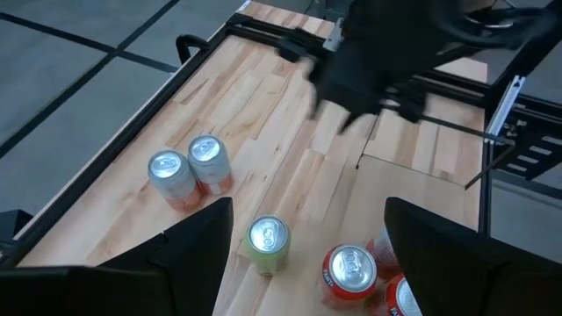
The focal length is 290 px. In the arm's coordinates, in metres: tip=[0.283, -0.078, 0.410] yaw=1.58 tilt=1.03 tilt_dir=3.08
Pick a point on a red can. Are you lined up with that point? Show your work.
Red can: pixel (379, 246)
Spot straight below the gripper: below the picture
Gap right in the picture ≈ 0.160 m
Gap up in the picture ≈ 0.109 m
Picture right, in the arm's axes = (cos(yaw), sin(yaw)) = (cos(1.58), sin(1.58)) = (-0.009, 1.000)
Picture up, in the arm's axes = (-sin(yaw), cos(yaw)) = (-1.000, -0.009)
Move = gap right × picture right + gap up × picture up = 0.160 × (-0.009, 1.000) + 0.109 × (-1.000, -0.009) = (-0.110, 0.159) m
Goal = tip + move = (0.283, -0.078) + (-0.110, 0.159) = (0.173, 0.081) m
Length of the move = √((-0.110)² + 0.159²) = 0.193 m
Lined up (within 0.02 m)? 0.193 ≥ 0.02, so no
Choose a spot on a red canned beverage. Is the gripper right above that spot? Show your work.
Red canned beverage: pixel (348, 266)
Spot straight below the gripper: below the picture
Gap right in the picture ≈ 0.091 m
Gap up in the picture ≈ 0.060 m
Picture right, in the arm's axes = (cos(yaw), sin(yaw)) = (cos(1.58), sin(1.58)) = (-0.009, 1.000)
Picture up, in the arm's axes = (-sin(yaw), cos(yaw)) = (-1.000, -0.009)
Move = gap right × picture right + gap up × picture up = 0.091 × (-0.009, 1.000) + 0.060 × (-1.000, -0.009) = (-0.061, 0.090) m
Goal = tip + move = (0.283, -0.078) + (-0.061, 0.090) = (0.222, 0.012) m
Length of the move = √((-0.061)² + 0.090²) = 0.109 m
Lined up (within 0.02 m)? 0.109 ≥ 0.02, so no
